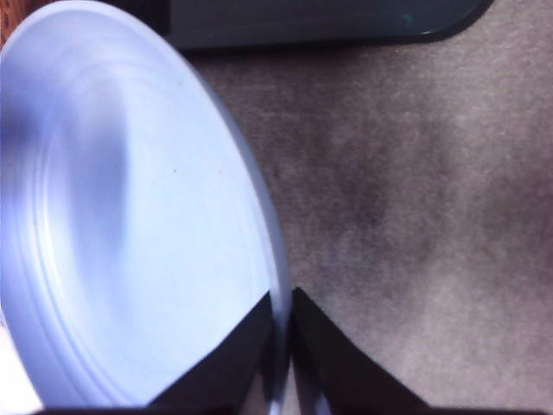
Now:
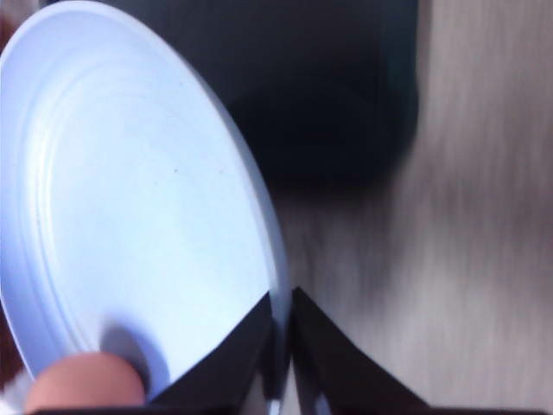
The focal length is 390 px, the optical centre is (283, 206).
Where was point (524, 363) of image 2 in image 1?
out of view
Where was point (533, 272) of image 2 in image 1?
out of view
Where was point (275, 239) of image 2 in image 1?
moved
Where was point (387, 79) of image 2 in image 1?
out of view
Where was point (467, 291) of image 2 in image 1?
[537, 137]
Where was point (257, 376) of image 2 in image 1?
on the gripper
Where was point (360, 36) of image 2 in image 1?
out of view
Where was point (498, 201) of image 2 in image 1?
out of view
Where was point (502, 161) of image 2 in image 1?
out of view
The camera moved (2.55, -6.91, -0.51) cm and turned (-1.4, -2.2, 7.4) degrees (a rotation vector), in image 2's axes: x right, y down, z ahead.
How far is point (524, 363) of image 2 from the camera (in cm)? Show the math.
Same point in image 1: out of view, so can't triangulate
Estimated depth: about 12.9 cm
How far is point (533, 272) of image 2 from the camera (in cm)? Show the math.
Same point in image 1: out of view, so can't triangulate
Estimated depth: about 12.6 cm
